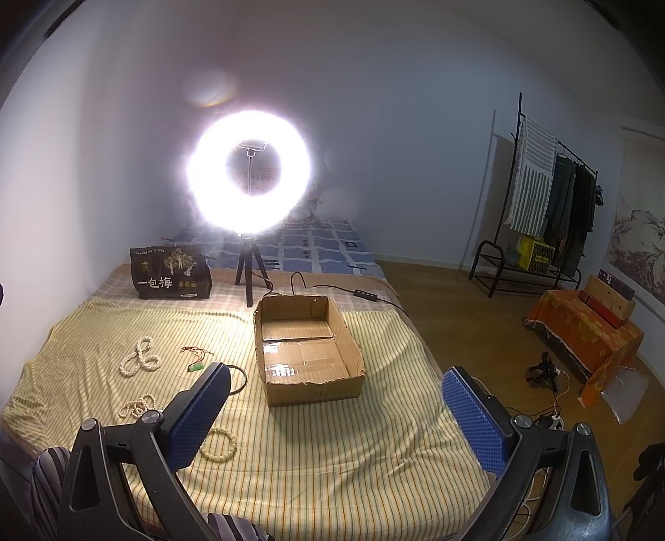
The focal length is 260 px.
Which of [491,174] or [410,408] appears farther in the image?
[491,174]

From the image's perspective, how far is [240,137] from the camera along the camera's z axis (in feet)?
1.605

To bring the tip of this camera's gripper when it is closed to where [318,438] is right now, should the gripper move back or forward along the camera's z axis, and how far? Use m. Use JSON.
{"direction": "forward", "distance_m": 0.210}

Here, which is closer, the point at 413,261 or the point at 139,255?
the point at 139,255

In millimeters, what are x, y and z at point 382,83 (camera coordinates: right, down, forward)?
(363, -1546, 1438)

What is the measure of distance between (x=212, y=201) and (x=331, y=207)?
141.4 centimetres

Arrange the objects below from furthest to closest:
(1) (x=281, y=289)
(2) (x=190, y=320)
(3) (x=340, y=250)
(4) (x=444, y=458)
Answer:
(3) (x=340, y=250)
(1) (x=281, y=289)
(2) (x=190, y=320)
(4) (x=444, y=458)

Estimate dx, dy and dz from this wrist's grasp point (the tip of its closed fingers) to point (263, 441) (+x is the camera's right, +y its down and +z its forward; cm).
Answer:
(-10.6, 18.8, 19.1)

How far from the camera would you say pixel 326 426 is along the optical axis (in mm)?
360

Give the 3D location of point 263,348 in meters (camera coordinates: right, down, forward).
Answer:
(-0.144, 0.120, 0.498)

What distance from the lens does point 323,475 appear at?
28.5cm

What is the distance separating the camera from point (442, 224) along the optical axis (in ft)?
6.630

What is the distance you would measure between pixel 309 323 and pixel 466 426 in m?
0.527

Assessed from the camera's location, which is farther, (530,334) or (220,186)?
(530,334)

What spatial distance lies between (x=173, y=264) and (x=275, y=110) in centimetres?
150.7

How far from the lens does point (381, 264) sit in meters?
2.022

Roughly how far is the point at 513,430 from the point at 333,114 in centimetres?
198.2

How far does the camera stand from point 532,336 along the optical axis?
1.280m

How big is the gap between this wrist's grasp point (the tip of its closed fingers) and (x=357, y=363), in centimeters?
32.8

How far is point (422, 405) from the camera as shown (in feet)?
1.355

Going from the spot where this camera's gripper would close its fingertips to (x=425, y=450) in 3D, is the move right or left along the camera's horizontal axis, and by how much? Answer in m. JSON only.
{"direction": "right", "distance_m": 0.144}

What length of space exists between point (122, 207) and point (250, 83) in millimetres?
1392

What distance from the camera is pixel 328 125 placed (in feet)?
5.194

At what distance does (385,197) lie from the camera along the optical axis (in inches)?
74.08

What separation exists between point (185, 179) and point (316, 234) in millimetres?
818

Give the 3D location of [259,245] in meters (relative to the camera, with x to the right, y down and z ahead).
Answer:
(-0.344, -0.202, 1.128)

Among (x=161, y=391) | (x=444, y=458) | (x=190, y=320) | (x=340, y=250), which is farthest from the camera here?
(x=340, y=250)
